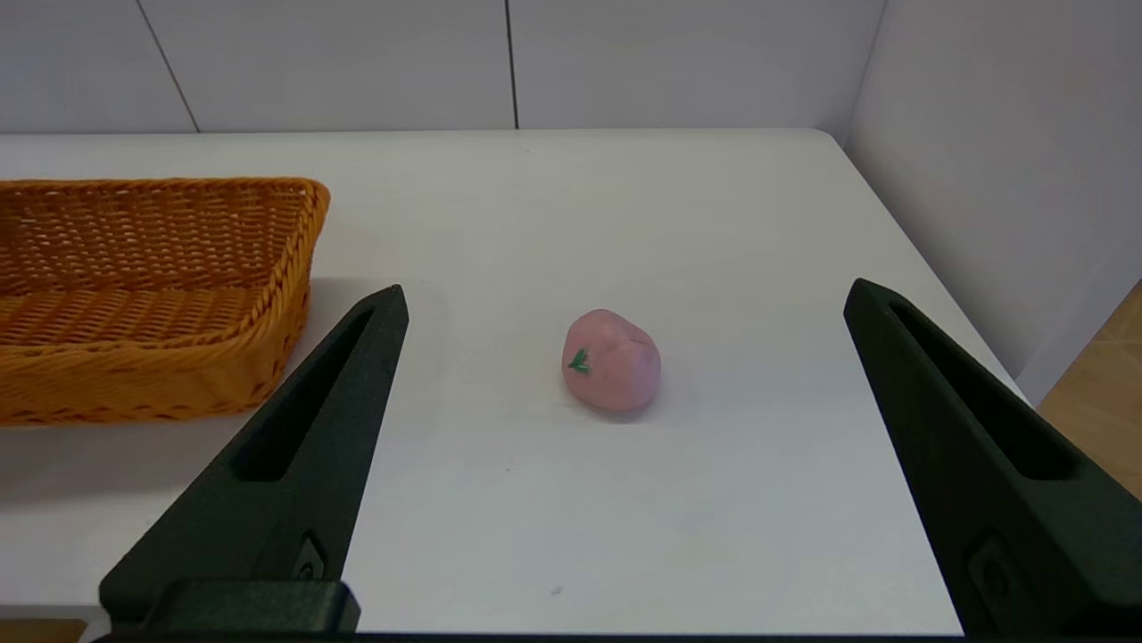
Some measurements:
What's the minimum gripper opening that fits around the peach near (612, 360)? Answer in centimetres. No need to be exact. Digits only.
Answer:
6
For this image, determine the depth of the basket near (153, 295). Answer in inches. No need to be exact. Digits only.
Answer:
16
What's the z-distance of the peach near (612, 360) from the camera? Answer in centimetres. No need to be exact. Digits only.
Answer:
31
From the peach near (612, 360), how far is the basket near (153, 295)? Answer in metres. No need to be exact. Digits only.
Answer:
0.35
